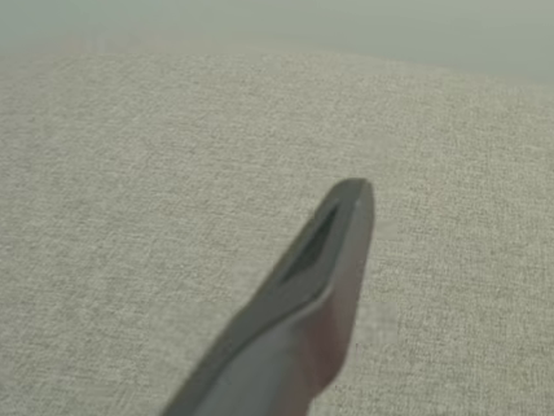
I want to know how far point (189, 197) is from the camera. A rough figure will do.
Looks like 32 cm.
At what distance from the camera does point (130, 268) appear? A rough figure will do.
28 cm, roughly.
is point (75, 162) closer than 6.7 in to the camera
no
